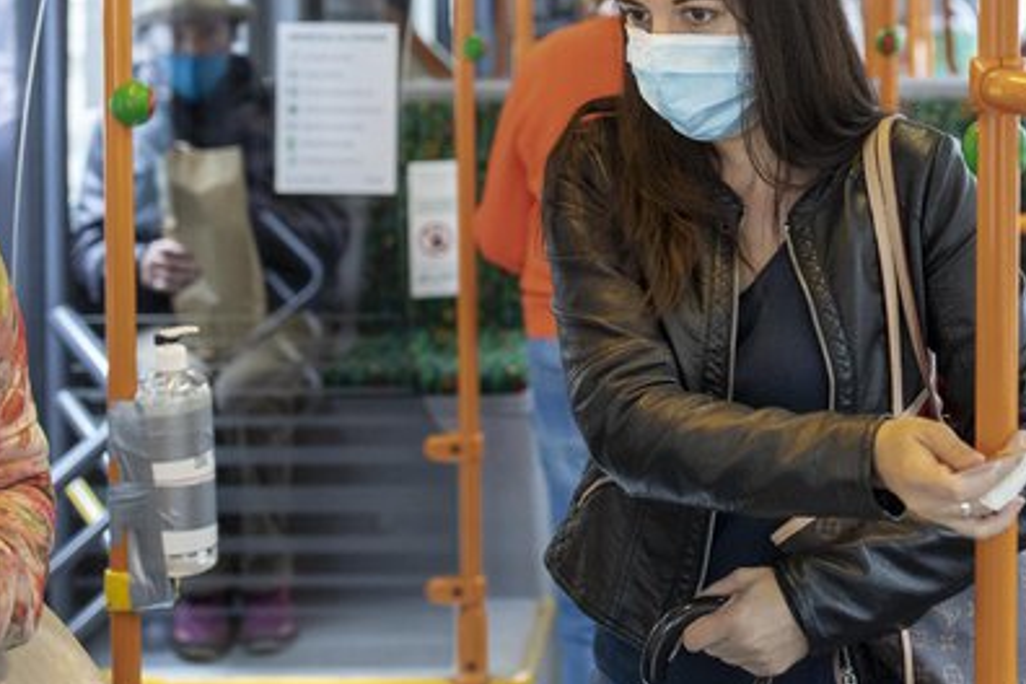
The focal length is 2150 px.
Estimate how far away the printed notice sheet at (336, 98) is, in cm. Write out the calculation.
Edge pixels: (336, 21), (336, 196)
Physical size ≈ 35.4 cm
Size in pixels = 196 − 21 = 175 px
Depth = focal length × physical size ÷ size in pixels = 2150 × 35.4 ÷ 175 = 434.9 cm
